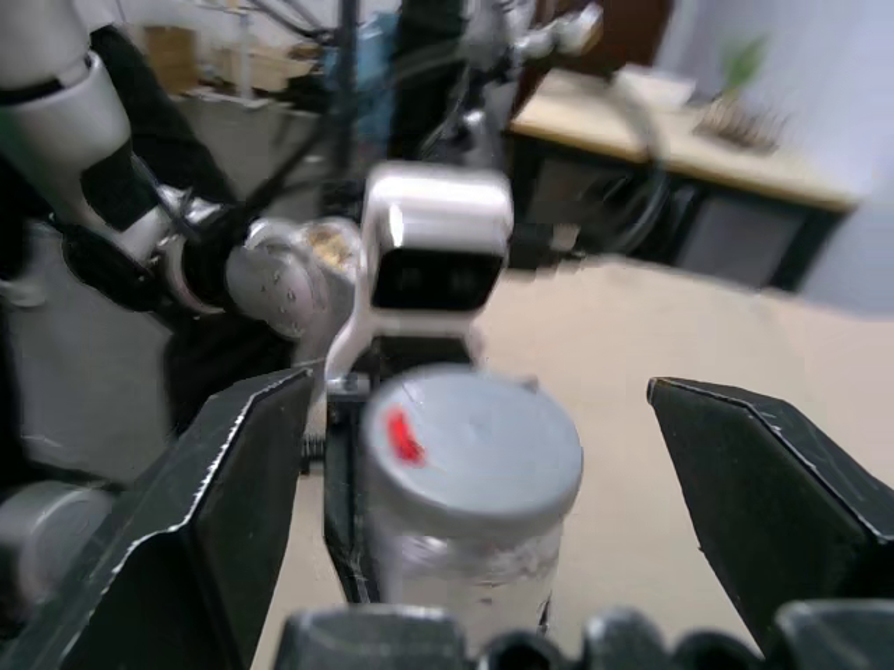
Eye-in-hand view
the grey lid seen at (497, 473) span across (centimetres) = 4.6
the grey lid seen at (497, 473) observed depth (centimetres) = 11.2
